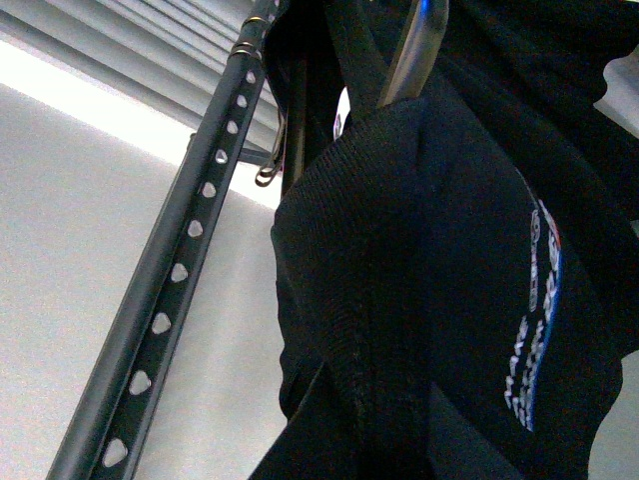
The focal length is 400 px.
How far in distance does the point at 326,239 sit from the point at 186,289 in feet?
1.24

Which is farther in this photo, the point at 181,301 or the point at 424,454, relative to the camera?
the point at 181,301

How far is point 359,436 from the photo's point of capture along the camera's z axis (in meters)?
0.06

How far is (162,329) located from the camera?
0.39 metres

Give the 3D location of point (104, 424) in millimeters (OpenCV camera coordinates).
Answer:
(-177, 147, 325)

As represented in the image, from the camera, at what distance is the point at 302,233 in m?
0.07

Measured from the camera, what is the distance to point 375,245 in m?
0.07

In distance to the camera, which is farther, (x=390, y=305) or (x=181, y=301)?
(x=181, y=301)

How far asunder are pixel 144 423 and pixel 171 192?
23.9 cm

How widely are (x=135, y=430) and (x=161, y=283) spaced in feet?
0.44

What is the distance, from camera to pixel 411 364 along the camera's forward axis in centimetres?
6.5

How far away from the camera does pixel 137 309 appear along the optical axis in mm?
369

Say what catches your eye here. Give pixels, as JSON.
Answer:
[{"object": "shiny coat hanger", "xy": [414, 51]}, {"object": "clothes", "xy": [429, 260]}]

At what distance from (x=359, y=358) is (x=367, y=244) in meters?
0.02

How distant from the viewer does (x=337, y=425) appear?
0.199ft

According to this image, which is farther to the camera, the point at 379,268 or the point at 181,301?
the point at 181,301

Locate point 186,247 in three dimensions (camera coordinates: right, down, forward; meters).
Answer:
(-0.146, 0.002, 0.436)

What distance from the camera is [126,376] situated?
347 millimetres
